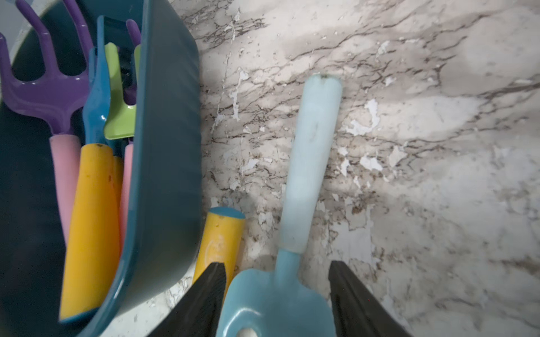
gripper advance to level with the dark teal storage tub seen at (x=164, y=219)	1.7 centimetres
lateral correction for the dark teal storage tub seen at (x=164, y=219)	left: 5.9 centimetres
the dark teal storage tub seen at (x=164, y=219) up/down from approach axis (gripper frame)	up: 1.8 centimetres
